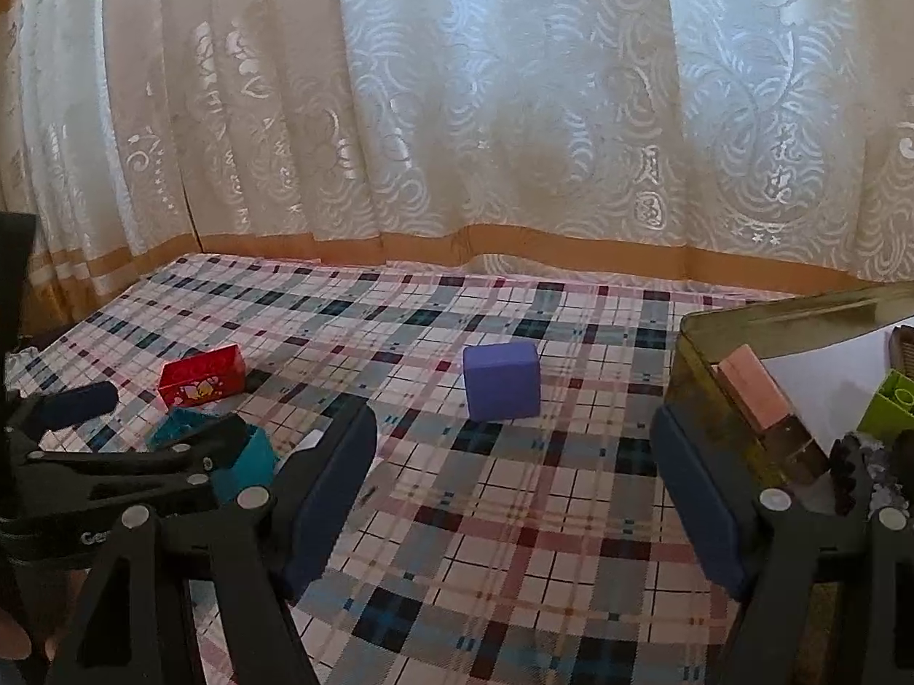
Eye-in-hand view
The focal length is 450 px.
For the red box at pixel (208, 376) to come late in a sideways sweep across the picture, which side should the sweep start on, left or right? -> right
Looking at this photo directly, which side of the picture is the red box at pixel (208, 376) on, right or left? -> left
